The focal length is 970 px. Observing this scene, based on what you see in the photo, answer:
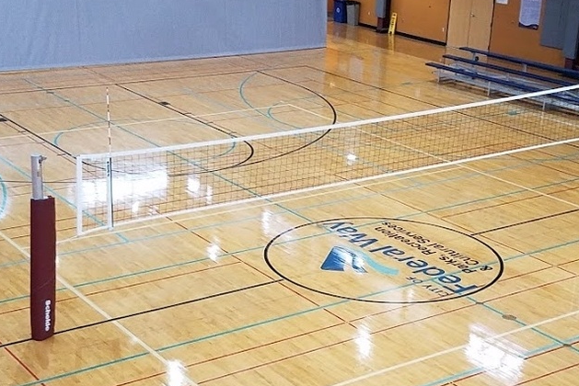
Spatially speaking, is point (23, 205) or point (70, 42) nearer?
point (23, 205)

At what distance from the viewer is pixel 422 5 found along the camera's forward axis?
3089cm

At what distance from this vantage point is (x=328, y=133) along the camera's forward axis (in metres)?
19.3

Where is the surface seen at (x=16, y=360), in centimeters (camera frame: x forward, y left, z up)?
(978, 278, -171)

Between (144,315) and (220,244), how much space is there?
2.40m

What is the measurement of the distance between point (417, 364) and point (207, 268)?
3.35 metres

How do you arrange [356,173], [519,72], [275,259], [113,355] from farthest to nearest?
[519,72]
[356,173]
[275,259]
[113,355]

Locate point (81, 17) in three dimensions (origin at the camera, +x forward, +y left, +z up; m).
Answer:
(24.93, 5.28, 4.46)

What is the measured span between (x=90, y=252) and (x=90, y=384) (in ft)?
11.9

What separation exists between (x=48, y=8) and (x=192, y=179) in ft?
34.7

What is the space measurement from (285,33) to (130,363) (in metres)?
19.7

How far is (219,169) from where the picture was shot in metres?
16.4

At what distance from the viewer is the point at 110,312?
36.0 feet

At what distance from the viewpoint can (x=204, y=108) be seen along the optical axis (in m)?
20.9

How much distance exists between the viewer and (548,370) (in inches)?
394

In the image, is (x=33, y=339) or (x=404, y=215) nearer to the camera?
(x=33, y=339)

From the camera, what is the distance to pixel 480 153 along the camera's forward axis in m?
18.2

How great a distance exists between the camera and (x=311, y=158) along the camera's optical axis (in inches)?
689

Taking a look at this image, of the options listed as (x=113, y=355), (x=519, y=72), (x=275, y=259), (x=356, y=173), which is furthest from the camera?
(x=519, y=72)

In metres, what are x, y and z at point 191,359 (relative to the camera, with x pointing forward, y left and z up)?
(9.94, 1.02, -1.73)

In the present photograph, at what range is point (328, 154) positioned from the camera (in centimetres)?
1776

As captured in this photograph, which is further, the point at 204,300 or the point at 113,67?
the point at 113,67

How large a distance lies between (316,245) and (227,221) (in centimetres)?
158
